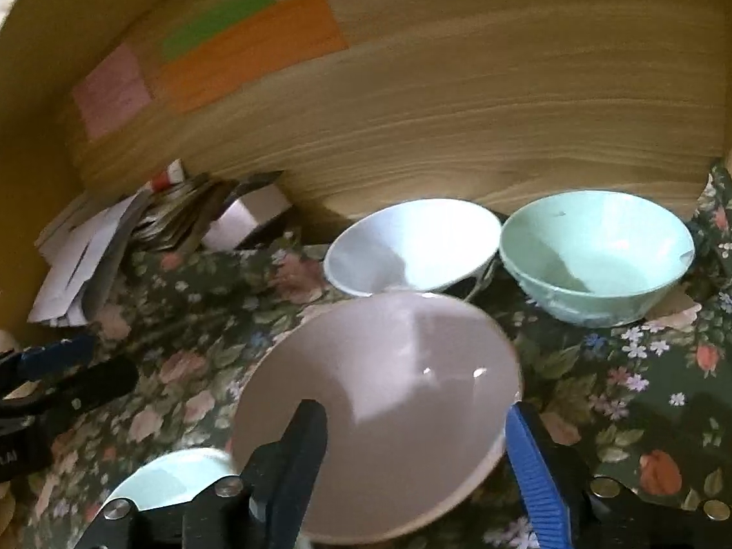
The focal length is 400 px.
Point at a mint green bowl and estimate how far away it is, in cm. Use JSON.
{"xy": [593, 257], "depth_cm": 30.7}
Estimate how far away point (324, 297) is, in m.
0.367
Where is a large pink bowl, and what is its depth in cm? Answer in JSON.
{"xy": [387, 409], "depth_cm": 24.7}
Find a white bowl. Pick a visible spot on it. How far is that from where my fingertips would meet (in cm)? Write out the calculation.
Where the fingertips would meet: at (417, 423), depth ≈ 12.9 cm
White bowl: at (413, 248), depth ≈ 37.1 cm
Ahead = object depth − fingertip depth = 37.1 − 12.9 = 24.2 cm
Right of the fingertips ≈ -0.2 cm
Down from the fingertips ≈ -9.8 cm
Total distance = √(ahead² + right² + down²) = √(24.2² + (-0.2)² + (-9.8)²) = 26.1 cm
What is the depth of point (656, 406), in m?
0.202
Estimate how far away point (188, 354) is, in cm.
35.4
